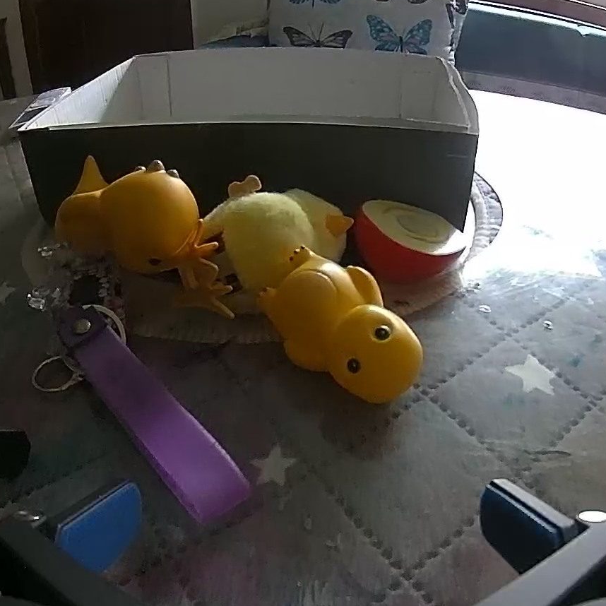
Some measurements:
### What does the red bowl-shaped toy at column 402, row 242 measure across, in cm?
roughly 5.3cm

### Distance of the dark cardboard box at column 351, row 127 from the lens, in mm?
roughly 251mm

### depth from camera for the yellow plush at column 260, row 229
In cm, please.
roughly 21.6cm

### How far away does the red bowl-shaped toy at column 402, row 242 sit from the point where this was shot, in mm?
roughly 240mm

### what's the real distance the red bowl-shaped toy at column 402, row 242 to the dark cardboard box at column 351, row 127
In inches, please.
roughly 2.7in

